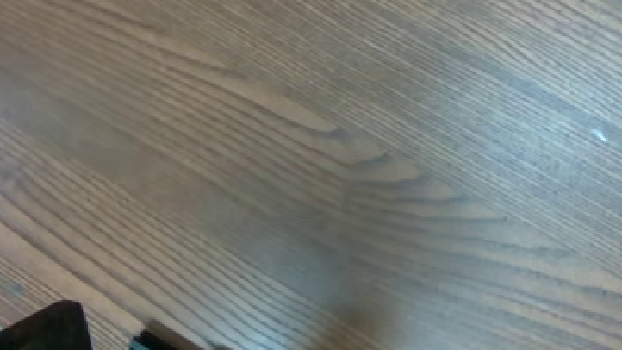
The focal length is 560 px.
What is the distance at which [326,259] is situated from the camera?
1.353ft

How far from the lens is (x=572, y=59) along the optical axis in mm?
367

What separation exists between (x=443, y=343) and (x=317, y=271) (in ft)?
0.338

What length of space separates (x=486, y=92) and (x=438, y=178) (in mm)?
70

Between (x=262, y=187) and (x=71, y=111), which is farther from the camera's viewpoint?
(x=71, y=111)

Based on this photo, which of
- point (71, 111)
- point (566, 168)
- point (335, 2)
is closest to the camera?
point (566, 168)

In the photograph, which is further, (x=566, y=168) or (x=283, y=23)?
(x=283, y=23)

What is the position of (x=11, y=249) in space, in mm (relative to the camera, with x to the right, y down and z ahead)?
(-232, 57, 464)

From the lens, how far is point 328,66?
404mm

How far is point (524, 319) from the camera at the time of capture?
1.265ft

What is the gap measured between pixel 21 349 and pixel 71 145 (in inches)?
15.52

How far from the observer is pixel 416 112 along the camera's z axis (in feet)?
1.288

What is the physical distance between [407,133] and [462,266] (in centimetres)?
10.2

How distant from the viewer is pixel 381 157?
400 mm

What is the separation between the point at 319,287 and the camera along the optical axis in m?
0.415

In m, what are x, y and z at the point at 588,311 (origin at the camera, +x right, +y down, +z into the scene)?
(0.192, 0.095, 0.376)

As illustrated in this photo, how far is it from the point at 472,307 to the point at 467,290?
0.013m

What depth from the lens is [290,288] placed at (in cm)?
42.0

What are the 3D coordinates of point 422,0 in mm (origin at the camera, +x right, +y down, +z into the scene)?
(80, -124, 387)

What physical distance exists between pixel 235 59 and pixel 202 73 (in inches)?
1.07

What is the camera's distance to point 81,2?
1.447 feet

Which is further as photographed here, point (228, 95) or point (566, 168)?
point (228, 95)

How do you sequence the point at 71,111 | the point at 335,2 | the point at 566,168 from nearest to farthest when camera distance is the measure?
the point at 566,168
the point at 335,2
the point at 71,111
